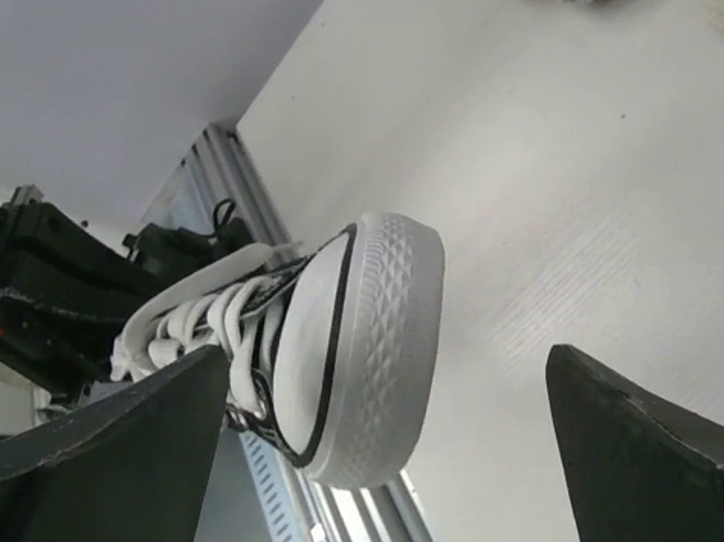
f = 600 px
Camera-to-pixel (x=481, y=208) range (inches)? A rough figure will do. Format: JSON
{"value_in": 20}

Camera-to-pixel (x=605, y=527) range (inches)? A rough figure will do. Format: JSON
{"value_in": 4}

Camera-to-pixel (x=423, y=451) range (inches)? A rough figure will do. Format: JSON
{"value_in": 19}

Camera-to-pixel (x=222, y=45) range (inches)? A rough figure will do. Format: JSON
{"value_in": 32}

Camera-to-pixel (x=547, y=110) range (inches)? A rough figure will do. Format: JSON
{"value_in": 19}

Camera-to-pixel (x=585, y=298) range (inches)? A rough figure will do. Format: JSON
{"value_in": 16}

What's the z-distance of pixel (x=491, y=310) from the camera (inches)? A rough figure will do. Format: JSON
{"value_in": 18}

